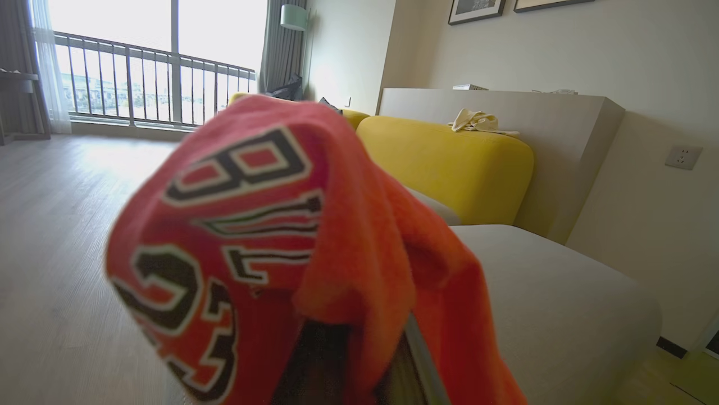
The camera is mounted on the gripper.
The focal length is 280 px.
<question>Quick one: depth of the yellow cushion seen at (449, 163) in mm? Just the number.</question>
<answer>1170</answer>
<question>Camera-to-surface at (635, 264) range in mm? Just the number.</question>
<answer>1076</answer>
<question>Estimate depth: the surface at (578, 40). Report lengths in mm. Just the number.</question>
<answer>1259</answer>
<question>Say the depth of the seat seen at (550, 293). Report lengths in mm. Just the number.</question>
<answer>540</answer>
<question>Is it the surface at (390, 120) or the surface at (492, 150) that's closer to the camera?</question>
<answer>surface at (492, 150)</answer>
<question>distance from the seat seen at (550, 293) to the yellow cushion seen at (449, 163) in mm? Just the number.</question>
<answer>716</answer>
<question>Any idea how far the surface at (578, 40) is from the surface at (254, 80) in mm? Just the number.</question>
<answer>3234</answer>
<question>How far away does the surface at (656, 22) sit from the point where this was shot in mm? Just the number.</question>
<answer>1023</answer>
